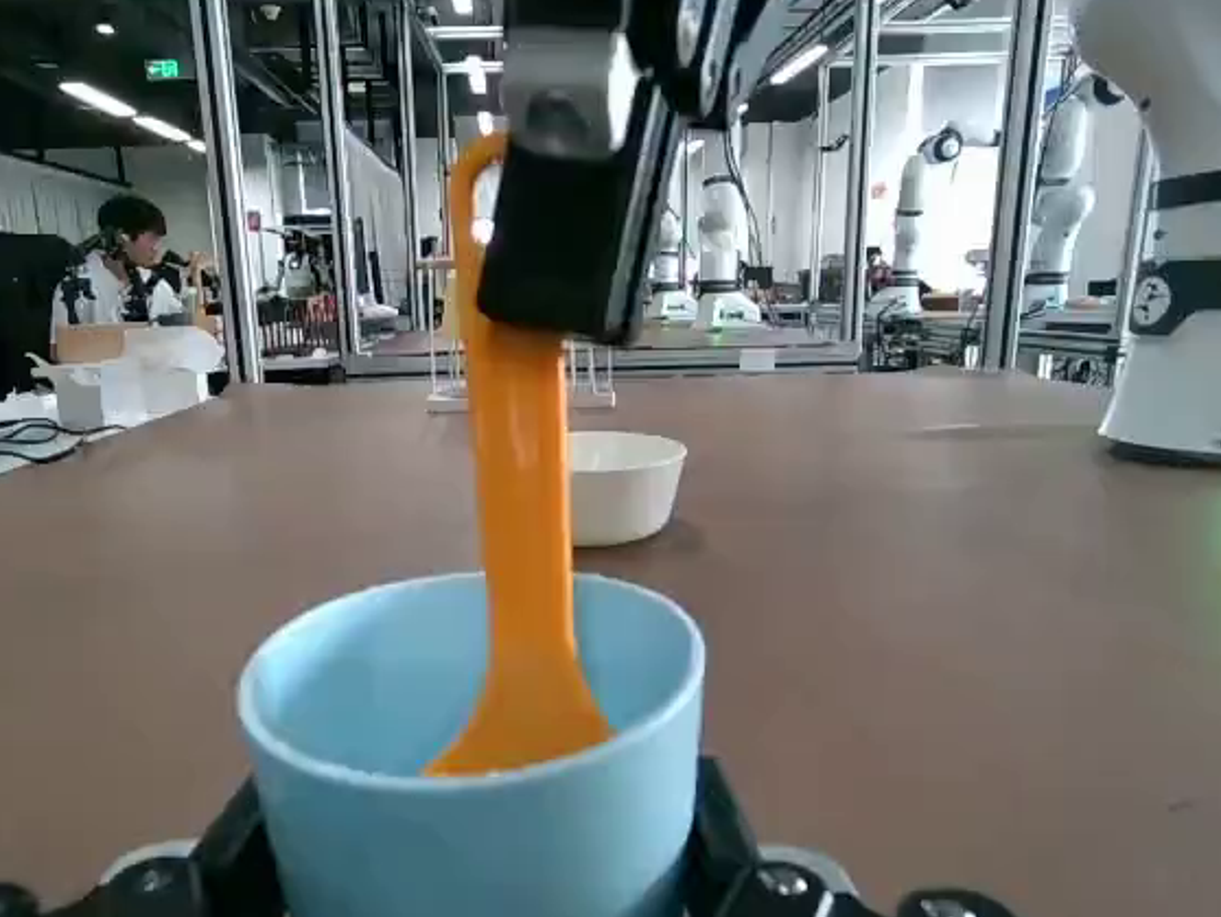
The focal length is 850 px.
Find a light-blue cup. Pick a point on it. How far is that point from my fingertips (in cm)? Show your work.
Where the fingertips would meet: at (497, 784), depth ≈ 15.6 cm
Light-blue cup: at (502, 896), depth ≈ 10.3 cm
Forward = object depth - fingertip depth = 10.3 - 15.6 = -5.3 cm
Right of the fingertips ≈ 0.3 cm
Down from the fingertips ≈ -0.3 cm
Straight-line distance = √(forward² + right² + down²) = √((-5.3)² + 0.3² + (-0.3)²) = 5.3 cm
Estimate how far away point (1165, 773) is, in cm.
24.1
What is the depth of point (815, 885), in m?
0.100
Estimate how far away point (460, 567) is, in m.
0.441
